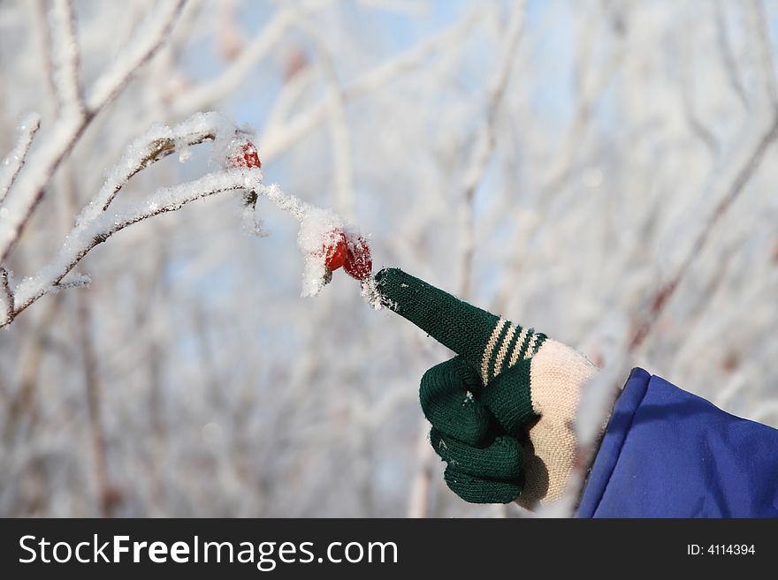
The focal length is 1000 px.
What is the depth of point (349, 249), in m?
0.474
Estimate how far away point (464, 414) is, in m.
0.511
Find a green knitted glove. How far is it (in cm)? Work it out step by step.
Pixel: (492, 395)
Edge pixels: (393, 268), (554, 498)
Apparent span = √((554 − 393)² + (498 − 268)²) = 281 px
True span ≈ 14.4 cm
Distance from the camera = focal length × true span ÷ apparent span = 1000 × 14.4 ÷ 281 = 51.2 cm
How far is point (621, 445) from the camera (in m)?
0.499
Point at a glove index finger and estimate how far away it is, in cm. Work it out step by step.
Pixel: (445, 318)
Edge pixels: (376, 275), (498, 350)
Apparent span = √((498 − 376)² + (350 − 275)²) = 143 px
True span ≈ 7.2 cm
Distance from the camera = focal length × true span ÷ apparent span = 1000 × 7.2 ÷ 143 = 50.3 cm
